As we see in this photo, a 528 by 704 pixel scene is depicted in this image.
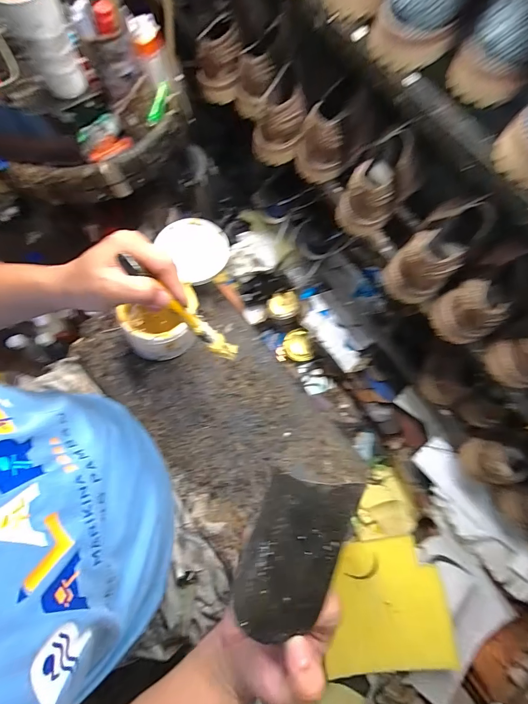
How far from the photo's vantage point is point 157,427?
1.565 ft

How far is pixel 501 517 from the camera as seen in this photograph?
72.2cm

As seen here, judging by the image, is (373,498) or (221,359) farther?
(373,498)

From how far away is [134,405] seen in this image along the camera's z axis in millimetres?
486

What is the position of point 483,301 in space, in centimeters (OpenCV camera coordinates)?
(30.1, -6.9, 45.0)

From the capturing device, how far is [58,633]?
220 mm

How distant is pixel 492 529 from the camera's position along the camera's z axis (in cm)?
72.4

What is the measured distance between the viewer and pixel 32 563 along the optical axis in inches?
8.68

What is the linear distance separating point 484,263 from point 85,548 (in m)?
0.60

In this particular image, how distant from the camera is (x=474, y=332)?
498mm

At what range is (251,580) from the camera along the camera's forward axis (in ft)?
0.81

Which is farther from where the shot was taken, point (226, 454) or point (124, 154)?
point (124, 154)

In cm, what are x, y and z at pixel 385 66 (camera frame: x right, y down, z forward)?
(14.7, -34.5, 39.6)

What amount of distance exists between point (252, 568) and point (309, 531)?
2.00 inches

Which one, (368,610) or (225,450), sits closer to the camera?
(225,450)

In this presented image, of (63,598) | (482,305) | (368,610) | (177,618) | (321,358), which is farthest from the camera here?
(321,358)

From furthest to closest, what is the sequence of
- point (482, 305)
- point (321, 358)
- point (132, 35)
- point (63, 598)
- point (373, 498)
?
point (321, 358) > point (373, 498) > point (132, 35) > point (482, 305) > point (63, 598)

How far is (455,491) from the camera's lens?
2.501 ft

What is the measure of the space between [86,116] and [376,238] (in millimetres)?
554

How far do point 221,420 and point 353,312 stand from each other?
0.59 meters

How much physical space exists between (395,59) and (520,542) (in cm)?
89.8

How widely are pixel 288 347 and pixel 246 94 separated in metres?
0.63

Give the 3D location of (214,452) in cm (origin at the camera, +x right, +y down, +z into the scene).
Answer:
(-7.1, 14.4, 47.4)
